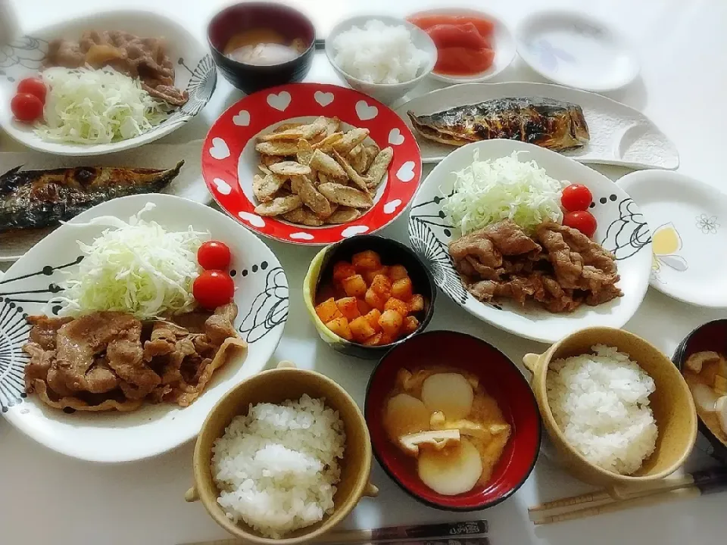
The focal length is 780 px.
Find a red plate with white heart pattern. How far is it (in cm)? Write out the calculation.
Position in the image: (307, 106)
Edges: (202, 153), (420, 160)
Apparent span = sqrt((420 - 202)^2 + (160 - 153)^2) = 218 px
Physical span: about 20.8 cm
Distance from the camera = focal length * physical span / apparent span = 780 * 20.8 / 218 = 74.4 cm
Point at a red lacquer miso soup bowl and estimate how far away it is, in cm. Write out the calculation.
Position in the image: (493, 385)
Edges: (397, 346), (520, 485)
Apparent span = sqrt((520 - 397)^2 + (485 - 346)^2) = 186 px
Physical span: about 13.7 cm
Distance from the camera = focal length * physical span / apparent span = 780 * 13.7 / 186 = 57.5 cm
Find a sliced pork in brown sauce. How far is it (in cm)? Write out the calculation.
Position in the image: (126, 358)
Edges: (26, 369), (244, 344)
Apparent span = sqrt((244 - 26)^2 + (369 - 344)^2) = 219 px
Physical span: about 16.7 cm
Distance from the camera = focal length * physical span / apparent span = 780 * 16.7 / 219 = 59.5 cm
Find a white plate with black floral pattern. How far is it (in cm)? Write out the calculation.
Position in the image: (609, 233)
Edges: (411, 208), (647, 274)
Apparent span = sqrt((647 - 411)^2 + (274 - 208)^2) = 245 px
Physical span: about 21.9 cm
Distance from the camera = focal length * physical span / apparent span = 780 * 21.9 / 245 = 69.7 cm
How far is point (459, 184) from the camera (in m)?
0.711
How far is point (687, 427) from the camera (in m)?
0.557
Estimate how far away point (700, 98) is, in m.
0.912
